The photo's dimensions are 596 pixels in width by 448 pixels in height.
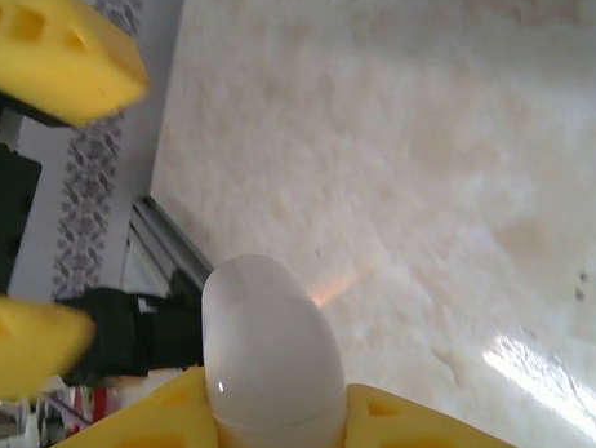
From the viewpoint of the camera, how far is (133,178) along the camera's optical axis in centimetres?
76.1

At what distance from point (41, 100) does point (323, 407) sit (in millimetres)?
120

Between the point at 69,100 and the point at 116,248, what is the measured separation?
0.690 meters

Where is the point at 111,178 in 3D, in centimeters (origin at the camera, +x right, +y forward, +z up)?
(-27.7, 74.5, 6.7)

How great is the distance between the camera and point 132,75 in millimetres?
129

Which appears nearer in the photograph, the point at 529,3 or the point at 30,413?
the point at 529,3

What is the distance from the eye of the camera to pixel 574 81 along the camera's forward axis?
232 millimetres

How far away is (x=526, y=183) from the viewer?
25.0cm

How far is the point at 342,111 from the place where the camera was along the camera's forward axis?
36.8cm

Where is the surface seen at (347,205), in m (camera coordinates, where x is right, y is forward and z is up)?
(0.035, 0.360, 0.013)

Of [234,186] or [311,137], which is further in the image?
[234,186]

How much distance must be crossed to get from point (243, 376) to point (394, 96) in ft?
0.931

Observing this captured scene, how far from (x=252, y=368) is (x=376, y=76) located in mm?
300

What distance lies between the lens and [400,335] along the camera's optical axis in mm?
313

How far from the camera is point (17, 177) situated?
0.179 m

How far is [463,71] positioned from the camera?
0.927 feet

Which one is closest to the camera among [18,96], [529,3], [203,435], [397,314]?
[203,435]
